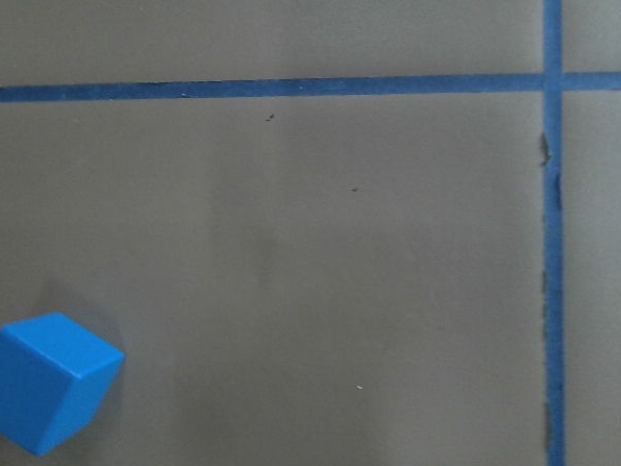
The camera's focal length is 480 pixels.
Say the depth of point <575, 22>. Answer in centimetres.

It's about 26.6 centimetres away.

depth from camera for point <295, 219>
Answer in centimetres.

Its depth is about 28.3 centimetres.

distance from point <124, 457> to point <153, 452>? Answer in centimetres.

About 1.9 centimetres.

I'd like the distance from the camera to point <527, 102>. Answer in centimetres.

It's 26.9 centimetres away.

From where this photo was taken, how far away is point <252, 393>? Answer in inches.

The camera is 11.3 inches from point <252, 393>.

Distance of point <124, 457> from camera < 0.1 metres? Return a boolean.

False

